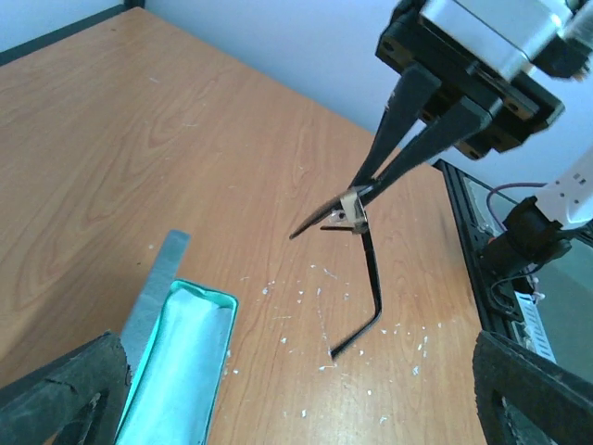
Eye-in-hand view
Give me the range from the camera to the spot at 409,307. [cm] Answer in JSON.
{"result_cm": 47.1}
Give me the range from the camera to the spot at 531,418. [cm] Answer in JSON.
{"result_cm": 7.1}
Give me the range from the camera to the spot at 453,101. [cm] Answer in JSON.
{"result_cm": 19.4}
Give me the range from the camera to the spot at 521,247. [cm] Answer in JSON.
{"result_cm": 54.5}
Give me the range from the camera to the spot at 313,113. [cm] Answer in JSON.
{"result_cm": 70.7}
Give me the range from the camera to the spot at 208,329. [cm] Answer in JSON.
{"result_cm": 32.3}
